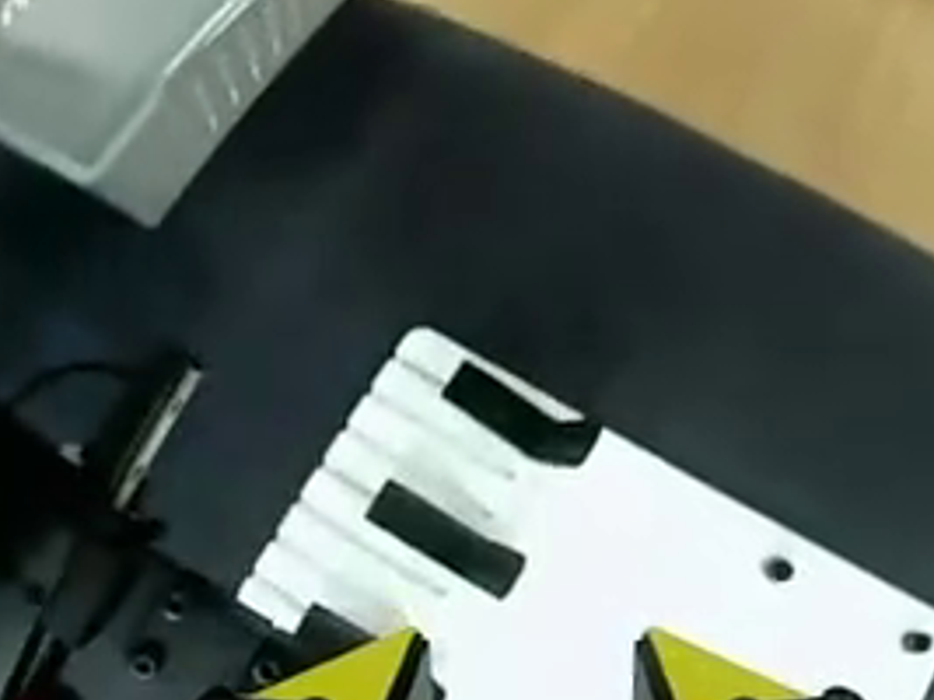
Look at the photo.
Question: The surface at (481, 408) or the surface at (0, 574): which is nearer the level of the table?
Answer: The surface at (481, 408) is lower.

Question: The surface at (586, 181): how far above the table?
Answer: Its height is 0 millimetres.

